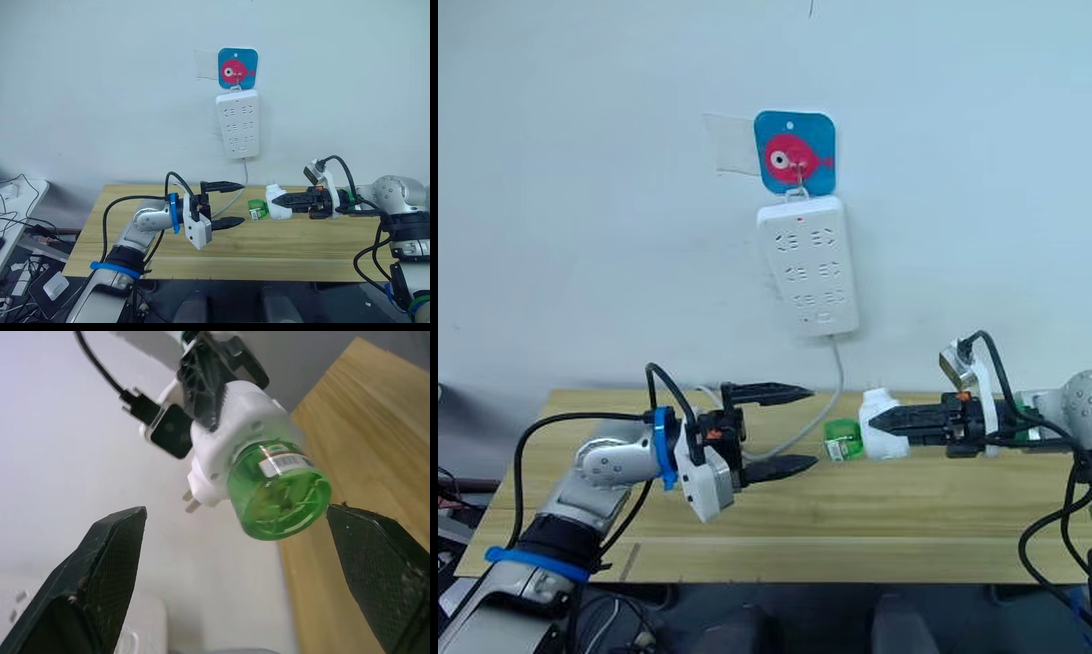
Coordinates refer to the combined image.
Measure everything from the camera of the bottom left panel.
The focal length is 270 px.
- the green liquid bottle near (279,489) distance from viewpoint: 10.6 centimetres
- pixel (181,628) distance to camera: 25.2 centimetres
- pixel (112,634) distance to camera: 6.7 centimetres
- distance to pixel (427,536) minus distance to pixel (243,461): 14.6 centimetres
- pixel (332,367) depth beyond pixel (148,627): 36.1 centimetres
- 3D dist the green liquid bottle near (279,489) to pixel (181,628): 20.5 centimetres
- pixel (260,499) range from camera: 10.7 centimetres
